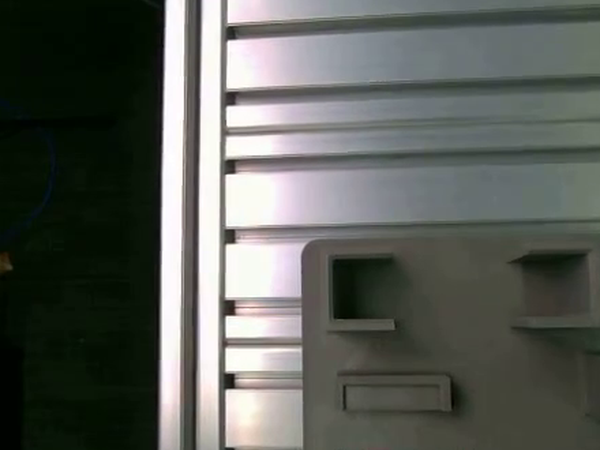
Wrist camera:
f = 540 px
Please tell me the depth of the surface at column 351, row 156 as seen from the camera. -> approximately 1.0 ft
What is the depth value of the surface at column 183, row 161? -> approximately 1.0 ft
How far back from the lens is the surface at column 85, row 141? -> approximately 4.4 ft
